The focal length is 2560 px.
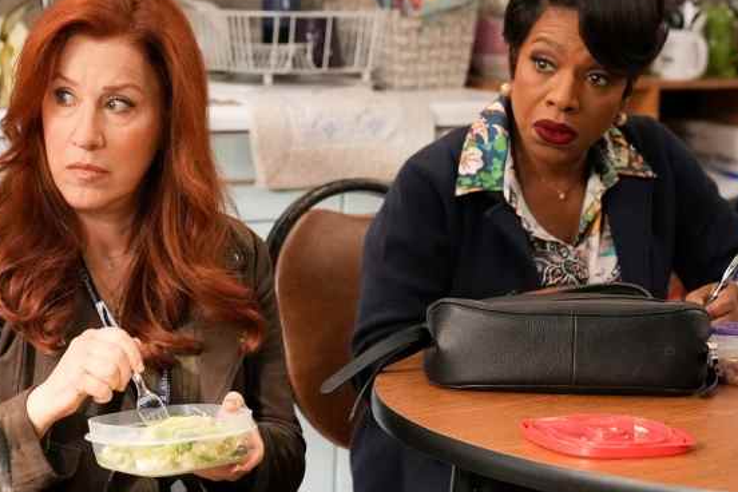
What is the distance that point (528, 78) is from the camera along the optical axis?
10.9 feet

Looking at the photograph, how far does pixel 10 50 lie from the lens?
5.00 metres

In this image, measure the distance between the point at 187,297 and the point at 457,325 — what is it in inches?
11.9

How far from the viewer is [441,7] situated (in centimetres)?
539

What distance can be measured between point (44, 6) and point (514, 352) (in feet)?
8.26

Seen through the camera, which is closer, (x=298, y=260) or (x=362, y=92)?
(x=298, y=260)

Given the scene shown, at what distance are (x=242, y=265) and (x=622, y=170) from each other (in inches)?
29.4

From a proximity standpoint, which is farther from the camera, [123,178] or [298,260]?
[298,260]

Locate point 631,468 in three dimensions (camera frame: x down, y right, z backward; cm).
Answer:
(20, 24, -236)

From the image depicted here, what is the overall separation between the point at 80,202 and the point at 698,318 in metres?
0.68

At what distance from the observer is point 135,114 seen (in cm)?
277

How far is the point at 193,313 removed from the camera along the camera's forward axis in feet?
9.25

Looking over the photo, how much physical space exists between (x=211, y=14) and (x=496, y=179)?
2189 mm

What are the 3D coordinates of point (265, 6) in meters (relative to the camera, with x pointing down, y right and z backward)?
(-0.53, -0.23, -5.65)

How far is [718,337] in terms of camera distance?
294 cm

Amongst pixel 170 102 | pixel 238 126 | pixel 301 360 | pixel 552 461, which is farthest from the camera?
pixel 238 126

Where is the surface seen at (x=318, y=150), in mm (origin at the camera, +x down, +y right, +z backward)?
(-185, -97, -4950)

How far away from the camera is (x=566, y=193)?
344cm

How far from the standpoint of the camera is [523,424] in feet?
8.37

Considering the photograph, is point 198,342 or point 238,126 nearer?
point 198,342

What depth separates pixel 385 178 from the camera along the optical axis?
5084mm

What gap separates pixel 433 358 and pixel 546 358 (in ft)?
0.44

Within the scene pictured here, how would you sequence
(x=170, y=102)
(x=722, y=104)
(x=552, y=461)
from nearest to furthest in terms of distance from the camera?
(x=552, y=461) < (x=170, y=102) < (x=722, y=104)
